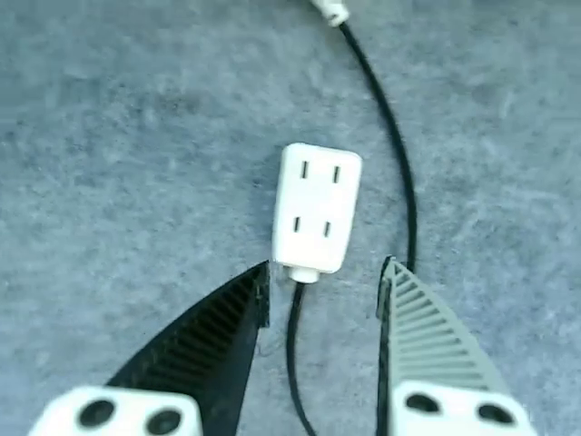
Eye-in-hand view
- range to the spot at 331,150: 6in
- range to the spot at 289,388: 8in
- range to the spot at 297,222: 6in
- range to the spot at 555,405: 8in
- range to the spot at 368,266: 7in
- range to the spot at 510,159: 7in
